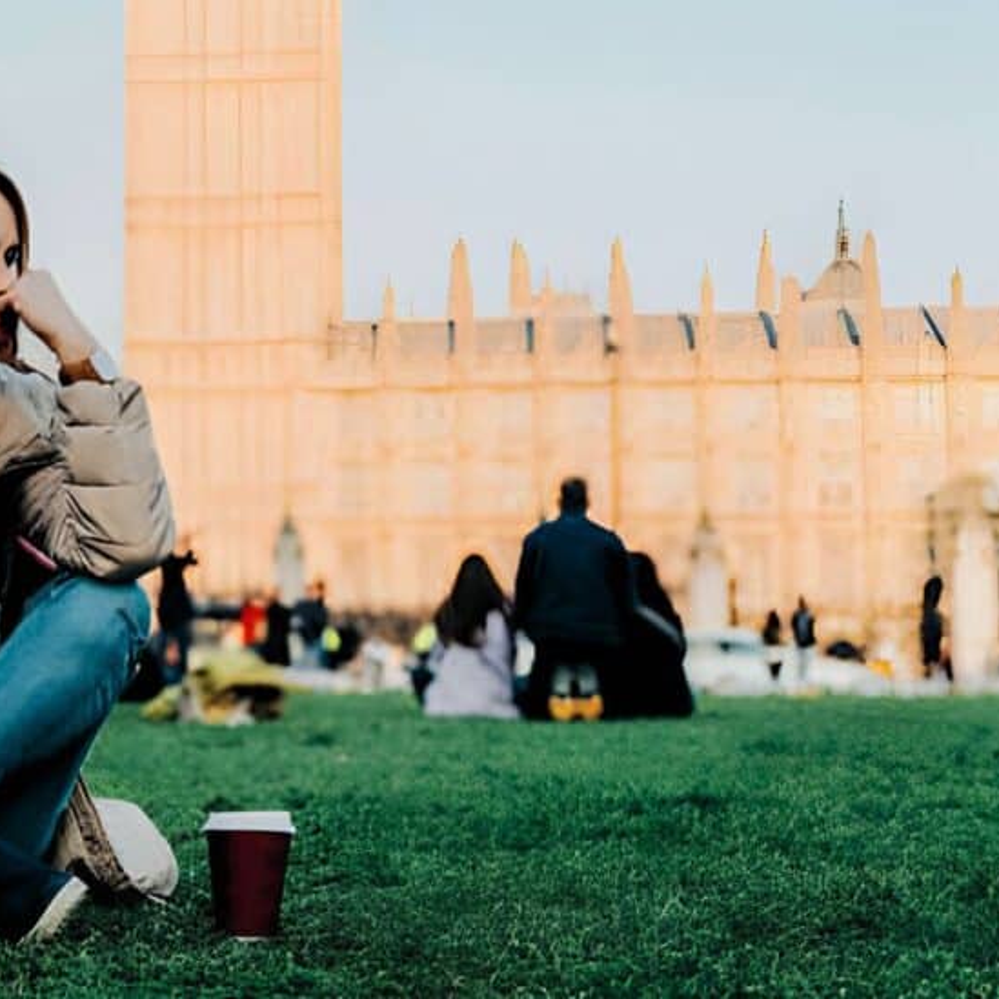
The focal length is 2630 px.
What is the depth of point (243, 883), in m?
3.283
